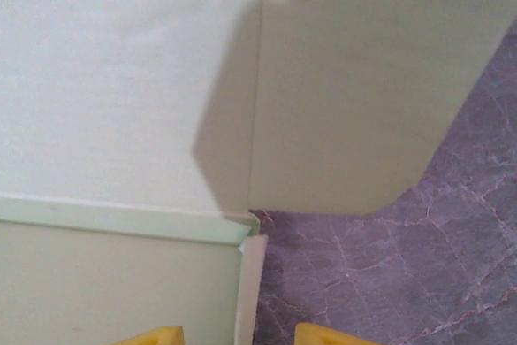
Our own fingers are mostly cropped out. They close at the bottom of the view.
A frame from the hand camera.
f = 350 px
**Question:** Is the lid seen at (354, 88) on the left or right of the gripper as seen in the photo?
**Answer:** right

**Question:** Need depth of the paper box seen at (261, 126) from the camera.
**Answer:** 104 millimeters

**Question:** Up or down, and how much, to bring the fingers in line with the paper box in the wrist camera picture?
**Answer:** up 49 millimeters

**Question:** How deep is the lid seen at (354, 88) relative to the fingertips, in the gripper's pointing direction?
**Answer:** 41 millimeters

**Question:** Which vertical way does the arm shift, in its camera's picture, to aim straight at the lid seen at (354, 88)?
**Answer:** up

